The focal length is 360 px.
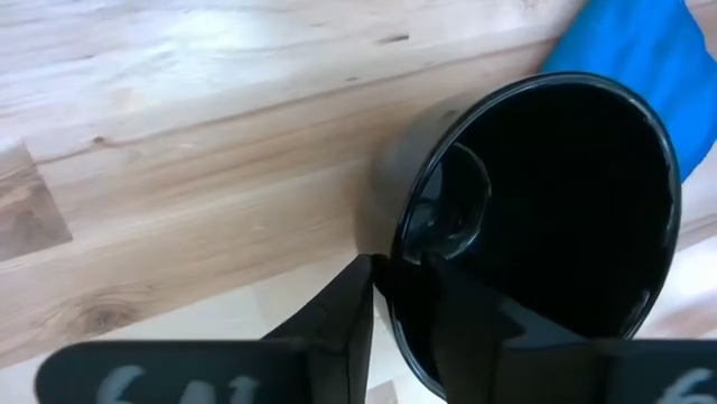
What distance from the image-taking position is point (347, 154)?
17.5 cm

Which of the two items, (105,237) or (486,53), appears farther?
(486,53)

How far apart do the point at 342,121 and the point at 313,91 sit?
1.9 cm

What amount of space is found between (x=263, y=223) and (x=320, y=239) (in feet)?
0.10

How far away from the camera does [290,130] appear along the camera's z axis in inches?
6.48

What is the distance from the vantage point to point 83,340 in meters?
0.16

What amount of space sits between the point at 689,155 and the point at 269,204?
0.869ft

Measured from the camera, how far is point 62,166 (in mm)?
141

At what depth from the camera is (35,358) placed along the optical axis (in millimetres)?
153

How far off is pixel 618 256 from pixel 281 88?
0.504 ft

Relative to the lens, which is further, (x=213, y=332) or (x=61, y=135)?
(x=213, y=332)

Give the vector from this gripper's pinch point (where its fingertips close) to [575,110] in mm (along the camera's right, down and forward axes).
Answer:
(63, -52, 14)

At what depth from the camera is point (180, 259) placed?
16.2 centimetres

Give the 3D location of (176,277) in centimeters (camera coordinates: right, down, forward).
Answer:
(-8.4, 3.3, 16.4)

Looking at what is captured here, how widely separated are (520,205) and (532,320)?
0.12 metres

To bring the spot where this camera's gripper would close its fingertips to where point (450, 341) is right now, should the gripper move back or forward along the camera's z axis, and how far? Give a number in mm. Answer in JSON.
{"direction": "back", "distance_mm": 31}

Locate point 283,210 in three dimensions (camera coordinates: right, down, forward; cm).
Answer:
(-3.7, 0.2, 17.2)

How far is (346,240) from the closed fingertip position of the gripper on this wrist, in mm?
78

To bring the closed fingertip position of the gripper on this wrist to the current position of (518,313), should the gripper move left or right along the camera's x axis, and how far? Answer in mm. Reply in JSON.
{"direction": "right", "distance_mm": 19}

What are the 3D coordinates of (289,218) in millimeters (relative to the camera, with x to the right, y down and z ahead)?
(-35, 6, 174)

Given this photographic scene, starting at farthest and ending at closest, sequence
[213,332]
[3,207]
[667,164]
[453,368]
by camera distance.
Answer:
[213,332]
[3,207]
[667,164]
[453,368]

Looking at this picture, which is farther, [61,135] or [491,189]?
[491,189]

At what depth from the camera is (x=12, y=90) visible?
0.431 ft

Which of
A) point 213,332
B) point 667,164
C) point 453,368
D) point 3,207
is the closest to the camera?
point 453,368

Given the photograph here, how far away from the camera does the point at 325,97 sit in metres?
0.17

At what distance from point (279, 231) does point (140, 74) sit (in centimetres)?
8.6

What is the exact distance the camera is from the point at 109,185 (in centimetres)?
14.7
